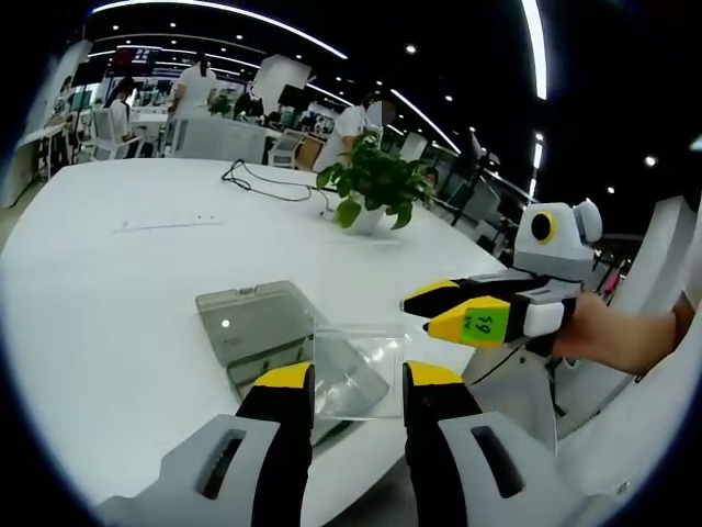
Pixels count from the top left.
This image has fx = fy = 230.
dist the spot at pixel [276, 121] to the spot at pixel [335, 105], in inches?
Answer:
Around 91 in.
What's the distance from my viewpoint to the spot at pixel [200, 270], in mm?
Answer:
The spot at pixel [200, 270] sits about 329 mm away.
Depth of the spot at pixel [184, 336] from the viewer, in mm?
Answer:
Maybe 226 mm.
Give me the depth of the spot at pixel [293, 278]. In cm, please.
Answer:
That's 43 cm.
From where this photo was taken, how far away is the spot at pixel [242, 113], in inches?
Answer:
110 in from the camera.
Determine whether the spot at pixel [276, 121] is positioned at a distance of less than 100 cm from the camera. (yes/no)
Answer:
No.
